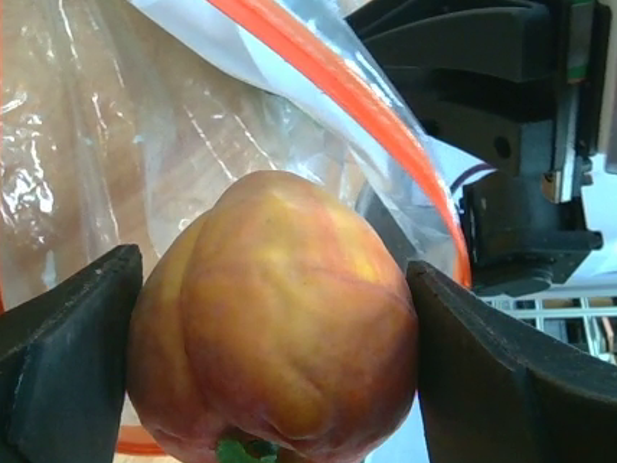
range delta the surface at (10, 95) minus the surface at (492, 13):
-23 mm.
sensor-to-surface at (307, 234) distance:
114 mm.
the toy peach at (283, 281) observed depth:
106 mm.
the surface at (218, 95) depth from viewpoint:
254 mm.
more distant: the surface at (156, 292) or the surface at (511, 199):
The surface at (511, 199).
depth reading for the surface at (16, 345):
82 mm.
